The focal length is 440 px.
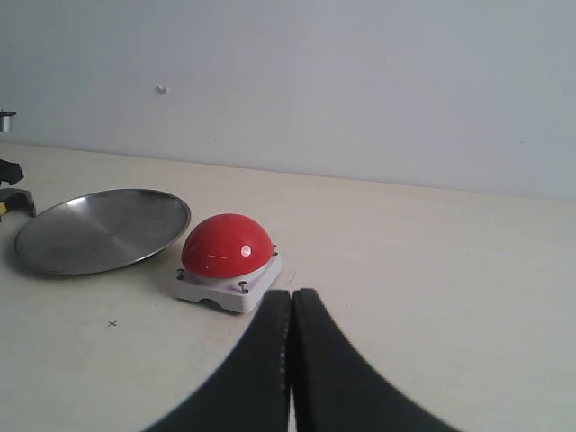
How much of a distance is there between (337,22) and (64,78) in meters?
0.490

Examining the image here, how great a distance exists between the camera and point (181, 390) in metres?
0.342

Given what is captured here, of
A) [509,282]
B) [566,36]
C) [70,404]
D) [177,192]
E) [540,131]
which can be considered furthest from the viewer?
[177,192]

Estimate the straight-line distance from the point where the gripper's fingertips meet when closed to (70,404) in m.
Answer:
0.291

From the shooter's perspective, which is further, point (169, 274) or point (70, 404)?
point (169, 274)

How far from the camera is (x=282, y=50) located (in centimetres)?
64.2

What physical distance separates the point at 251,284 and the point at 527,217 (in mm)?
392

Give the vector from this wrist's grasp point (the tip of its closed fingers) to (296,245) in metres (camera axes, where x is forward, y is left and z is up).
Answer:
(0.409, -0.011, -0.022)

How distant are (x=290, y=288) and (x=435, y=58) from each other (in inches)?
14.23

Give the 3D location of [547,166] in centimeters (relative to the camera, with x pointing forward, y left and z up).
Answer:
(60.8, -35.4, 4.4)

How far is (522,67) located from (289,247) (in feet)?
1.213

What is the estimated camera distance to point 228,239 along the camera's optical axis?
41.2 cm

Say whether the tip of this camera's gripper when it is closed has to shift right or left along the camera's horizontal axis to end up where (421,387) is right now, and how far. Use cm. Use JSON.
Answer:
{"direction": "right", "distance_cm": 10.2}

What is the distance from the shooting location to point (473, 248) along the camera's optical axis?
1.697 ft

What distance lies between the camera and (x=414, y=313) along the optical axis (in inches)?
16.42

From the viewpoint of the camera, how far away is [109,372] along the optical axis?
35.9 centimetres

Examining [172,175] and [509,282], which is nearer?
[509,282]

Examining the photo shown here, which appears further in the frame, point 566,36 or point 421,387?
point 566,36

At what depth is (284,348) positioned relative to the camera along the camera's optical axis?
3.45 inches

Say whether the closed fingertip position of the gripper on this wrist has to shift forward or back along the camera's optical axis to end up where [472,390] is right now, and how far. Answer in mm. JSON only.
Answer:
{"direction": "forward", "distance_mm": 220}

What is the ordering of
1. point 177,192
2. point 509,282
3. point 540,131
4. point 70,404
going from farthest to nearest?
point 177,192 > point 540,131 > point 509,282 > point 70,404

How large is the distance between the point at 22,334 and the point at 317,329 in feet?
1.321

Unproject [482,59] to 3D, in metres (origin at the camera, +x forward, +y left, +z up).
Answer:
(0.571, -0.251, 0.177)

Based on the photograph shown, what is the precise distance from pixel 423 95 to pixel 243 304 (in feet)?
1.276

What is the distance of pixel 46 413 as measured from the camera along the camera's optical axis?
12.78 inches

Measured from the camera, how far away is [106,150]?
0.827 metres

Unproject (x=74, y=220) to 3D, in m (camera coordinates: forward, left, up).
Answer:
(0.579, 0.275, -0.028)
